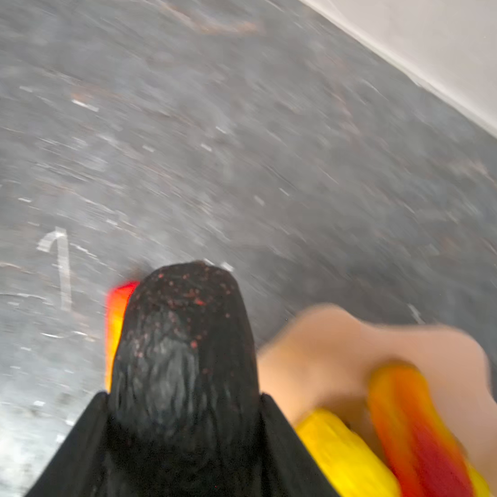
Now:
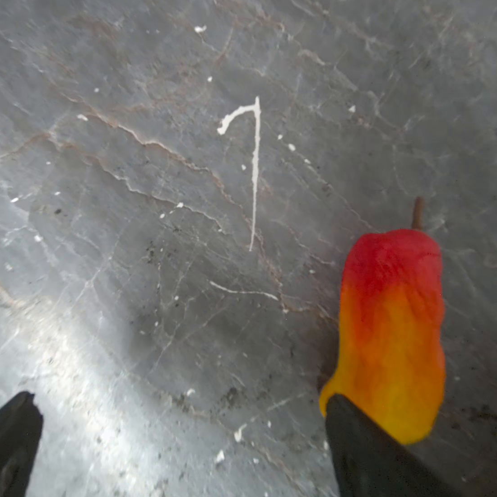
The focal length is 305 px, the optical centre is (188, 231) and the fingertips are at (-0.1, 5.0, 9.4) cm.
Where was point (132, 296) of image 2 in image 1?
out of view
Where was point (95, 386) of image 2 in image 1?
out of view
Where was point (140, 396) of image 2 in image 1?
[9, 414]
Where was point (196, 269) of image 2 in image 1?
[36, 329]
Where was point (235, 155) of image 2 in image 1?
[52, 260]
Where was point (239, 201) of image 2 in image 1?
[56, 284]
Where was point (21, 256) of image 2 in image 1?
out of view
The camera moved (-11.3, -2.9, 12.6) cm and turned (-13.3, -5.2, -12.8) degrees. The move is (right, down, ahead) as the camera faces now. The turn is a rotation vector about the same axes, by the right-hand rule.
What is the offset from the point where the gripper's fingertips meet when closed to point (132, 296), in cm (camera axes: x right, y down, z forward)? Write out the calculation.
Same point in image 1: out of view, so can't triangulate
Depth ≈ 14.3 cm
Right of the camera = (x − centre x) × depth ÷ focal length = (132 − 188) × 14.3 ÷ 305 = -2.6 cm
Down from the camera = (y − centre y) × depth ÷ focal length = (296 − 231) × 14.3 ÷ 305 = 3.0 cm
Offset = (right, down, depth) − fingertips = (-2.6, 3.0, 14.3) − (-0.1, 5.0, 9.4) = (-2.5, -2.0, 4.9) cm
If I closed now, would that point be between the fingertips? no
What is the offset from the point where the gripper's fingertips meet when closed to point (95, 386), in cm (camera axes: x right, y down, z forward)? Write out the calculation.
Same point in image 1: out of view, so can't triangulate
Depth ≈ 14.2 cm
Right of the camera ≈ -4.3 cm
Down from the camera ≈ 6.8 cm
Offset = (right, down, depth) − fingertips = (-4.3, 6.8, 14.2) − (-0.1, 5.0, 9.4) = (-4.2, 1.8, 4.8) cm
If I closed now, would that point be between the fingertips? no
